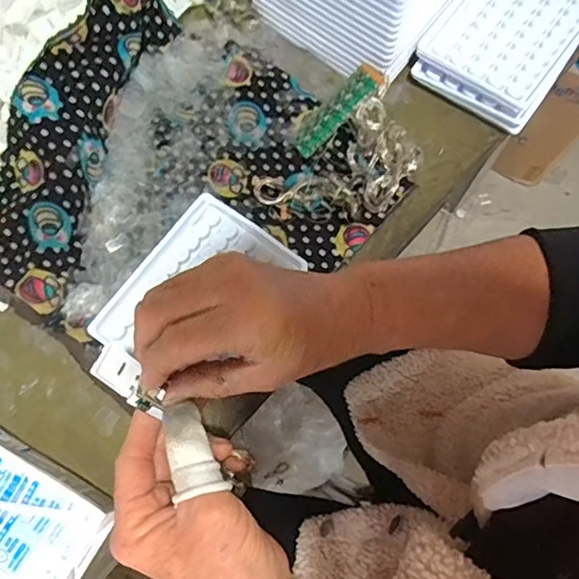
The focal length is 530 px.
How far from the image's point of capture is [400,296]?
295mm

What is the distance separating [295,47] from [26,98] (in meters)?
0.21

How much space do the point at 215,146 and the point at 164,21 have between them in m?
0.10

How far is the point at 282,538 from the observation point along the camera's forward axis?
564mm

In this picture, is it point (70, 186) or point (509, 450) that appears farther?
point (70, 186)

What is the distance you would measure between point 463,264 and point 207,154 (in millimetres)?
213

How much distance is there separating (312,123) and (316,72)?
68 millimetres

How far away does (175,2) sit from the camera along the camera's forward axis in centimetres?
44.3

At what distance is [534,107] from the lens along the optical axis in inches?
15.65

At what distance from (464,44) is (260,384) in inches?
12.37

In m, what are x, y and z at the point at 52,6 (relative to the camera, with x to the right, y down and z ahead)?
(-0.182, -0.215, 0.425)

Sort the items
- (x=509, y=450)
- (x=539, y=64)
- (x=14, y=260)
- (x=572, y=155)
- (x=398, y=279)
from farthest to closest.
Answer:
(x=572, y=155) > (x=539, y=64) > (x=14, y=260) > (x=398, y=279) > (x=509, y=450)

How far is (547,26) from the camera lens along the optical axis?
1.391 feet

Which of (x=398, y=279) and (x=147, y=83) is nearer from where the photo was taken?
(x=398, y=279)

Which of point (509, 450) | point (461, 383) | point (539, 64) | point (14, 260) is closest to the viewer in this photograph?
point (509, 450)

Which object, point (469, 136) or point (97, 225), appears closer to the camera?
point (97, 225)

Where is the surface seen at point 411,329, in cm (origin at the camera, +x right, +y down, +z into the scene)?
(6.7, 2.3, 29.2)

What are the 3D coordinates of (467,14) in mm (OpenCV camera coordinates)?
(136, -209, 436)

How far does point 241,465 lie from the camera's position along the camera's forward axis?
0.29m

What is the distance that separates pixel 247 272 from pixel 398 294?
0.295 feet

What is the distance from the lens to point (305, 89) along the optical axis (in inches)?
17.26

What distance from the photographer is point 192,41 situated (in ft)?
1.45

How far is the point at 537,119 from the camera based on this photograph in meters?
1.01
